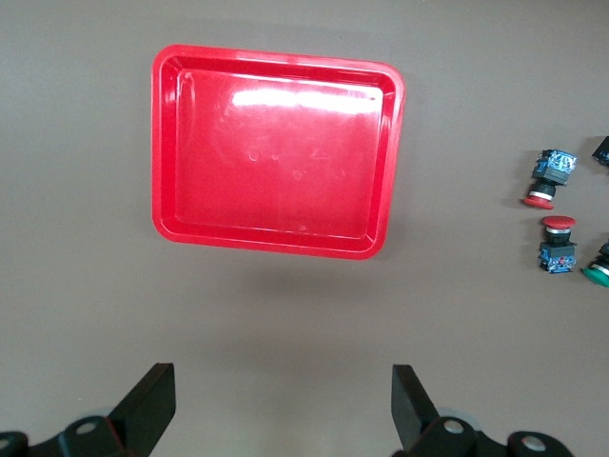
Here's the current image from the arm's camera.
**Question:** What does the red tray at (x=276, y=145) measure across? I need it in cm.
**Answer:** Somewhere near 32.9 cm.

